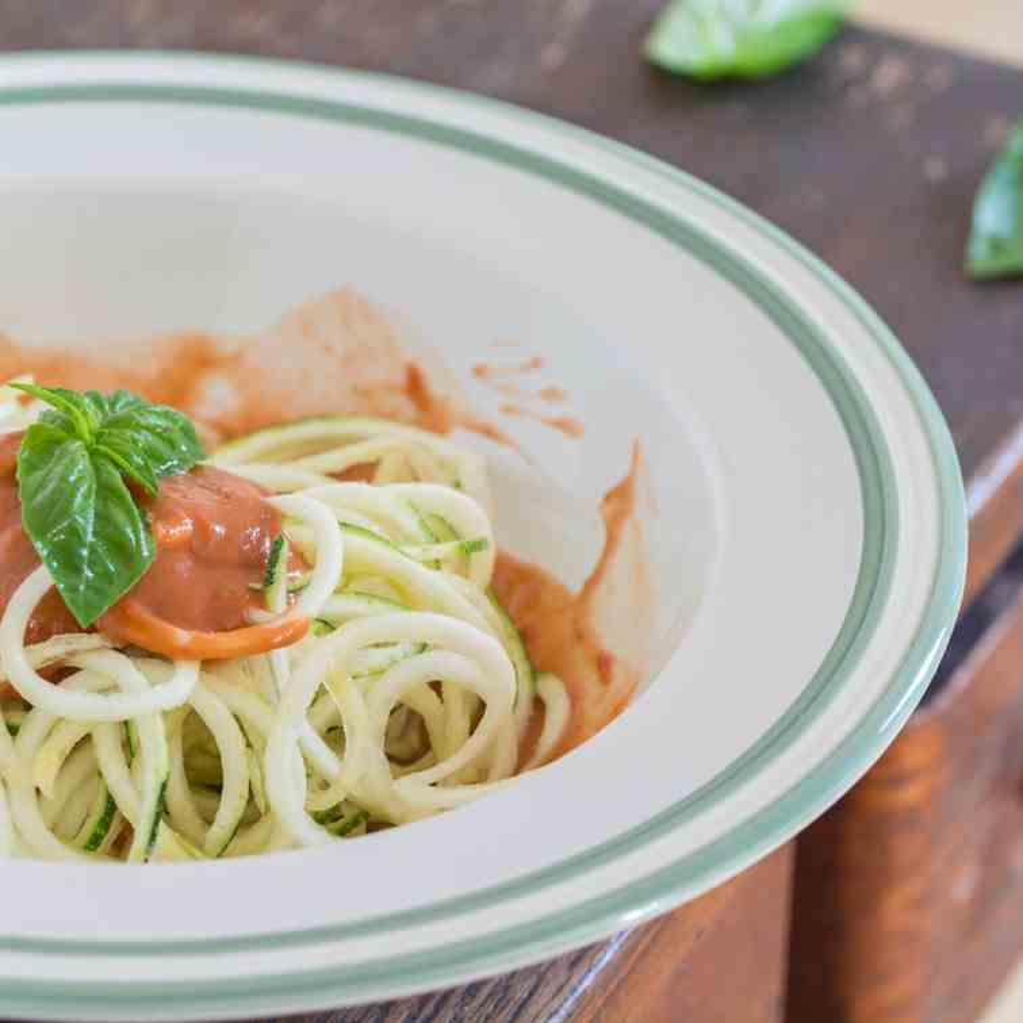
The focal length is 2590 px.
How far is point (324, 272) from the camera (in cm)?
70.1
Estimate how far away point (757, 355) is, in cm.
63.2
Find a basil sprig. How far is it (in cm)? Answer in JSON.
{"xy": [96, 489], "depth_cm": 55.7}
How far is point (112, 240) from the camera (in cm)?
70.4
